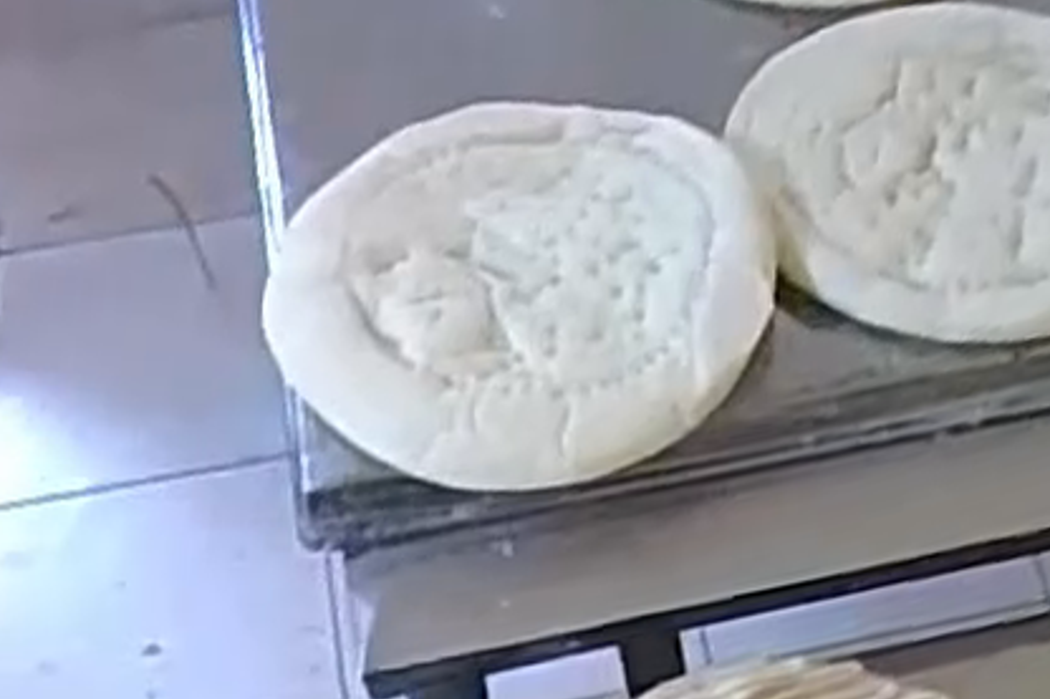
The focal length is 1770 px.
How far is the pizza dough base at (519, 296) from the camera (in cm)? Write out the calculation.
Edges: (262, 296), (774, 296)
True span ≈ 20.9 cm
Span in the image = 774 - 262 = 512 px
Distance = focal length · true span / span in the image = 1770 · 20.9 / 512 = 72.3 cm
